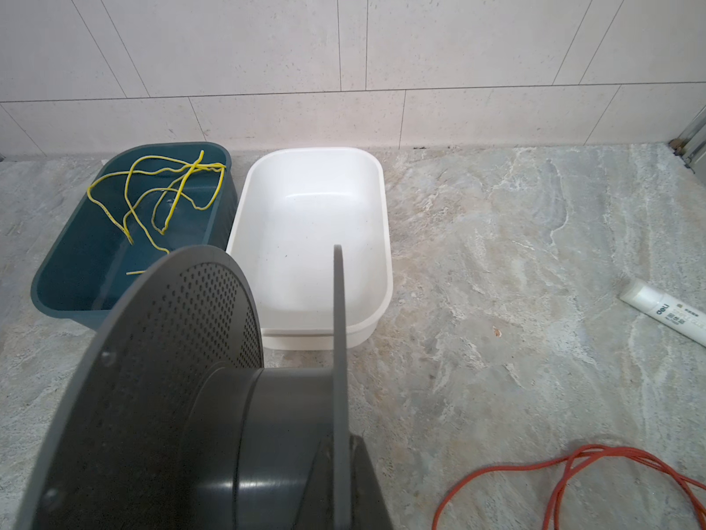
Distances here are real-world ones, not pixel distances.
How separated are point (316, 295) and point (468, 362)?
0.173 m

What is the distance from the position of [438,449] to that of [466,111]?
1.487 ft

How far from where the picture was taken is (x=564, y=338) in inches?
12.22

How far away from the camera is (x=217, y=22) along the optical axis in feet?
1.318

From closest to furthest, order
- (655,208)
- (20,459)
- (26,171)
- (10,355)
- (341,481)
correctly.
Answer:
(341,481) → (20,459) → (10,355) → (655,208) → (26,171)

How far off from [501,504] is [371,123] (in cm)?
48.6

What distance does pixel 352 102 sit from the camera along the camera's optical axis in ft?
1.563

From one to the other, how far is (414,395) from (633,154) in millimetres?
502

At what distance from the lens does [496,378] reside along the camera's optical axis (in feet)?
0.941

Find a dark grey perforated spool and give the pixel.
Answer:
(165, 390)

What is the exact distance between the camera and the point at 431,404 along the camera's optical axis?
10.76 inches

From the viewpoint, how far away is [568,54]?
433mm

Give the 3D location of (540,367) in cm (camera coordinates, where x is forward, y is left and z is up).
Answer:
(29.3, -18.4, -9.6)

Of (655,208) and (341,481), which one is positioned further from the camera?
(655,208)

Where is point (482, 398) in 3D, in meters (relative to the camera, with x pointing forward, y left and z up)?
(0.277, -0.121, -0.119)

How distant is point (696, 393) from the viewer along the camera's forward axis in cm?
28.0

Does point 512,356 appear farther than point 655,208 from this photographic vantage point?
No

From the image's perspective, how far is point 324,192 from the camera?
0.432 meters
